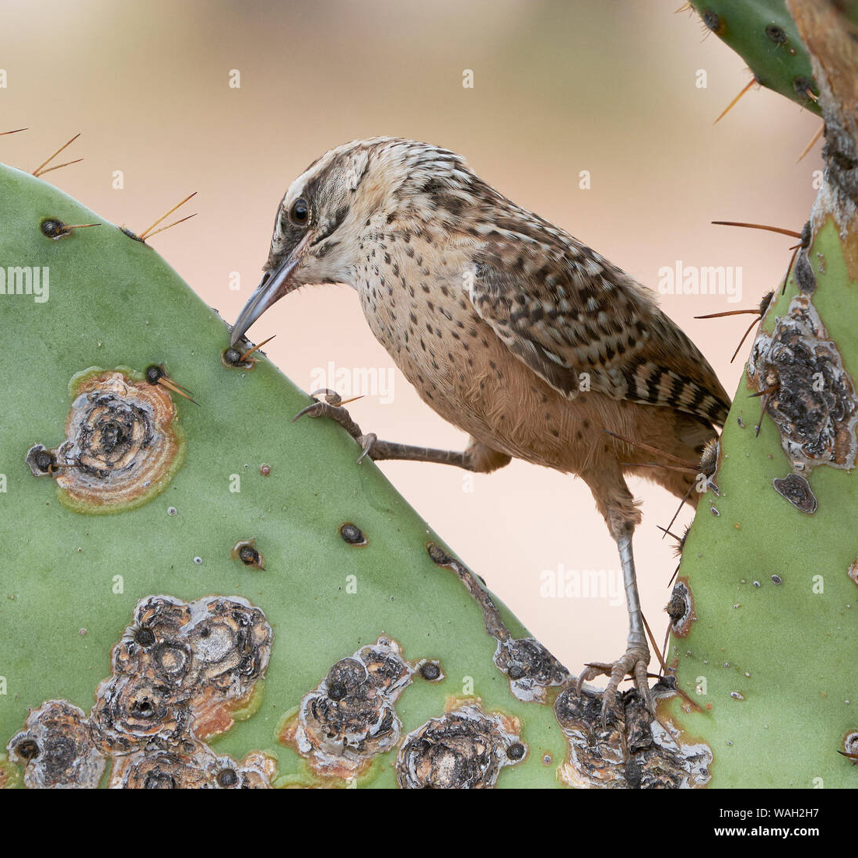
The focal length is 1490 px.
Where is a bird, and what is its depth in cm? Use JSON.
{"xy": [501, 335], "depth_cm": 29.4}
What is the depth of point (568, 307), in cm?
30.7
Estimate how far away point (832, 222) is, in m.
0.225
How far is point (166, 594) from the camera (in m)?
0.253
